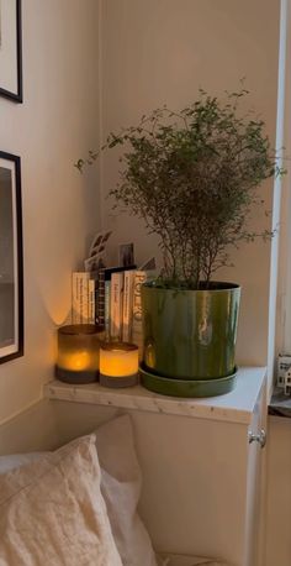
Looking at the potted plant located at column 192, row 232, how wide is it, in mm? 458
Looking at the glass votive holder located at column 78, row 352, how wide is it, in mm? 95
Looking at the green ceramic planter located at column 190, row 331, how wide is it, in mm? 211
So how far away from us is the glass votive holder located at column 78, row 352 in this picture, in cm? 172.7
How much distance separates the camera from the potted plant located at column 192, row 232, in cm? 164.3
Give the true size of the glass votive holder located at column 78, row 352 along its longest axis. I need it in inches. 5.5
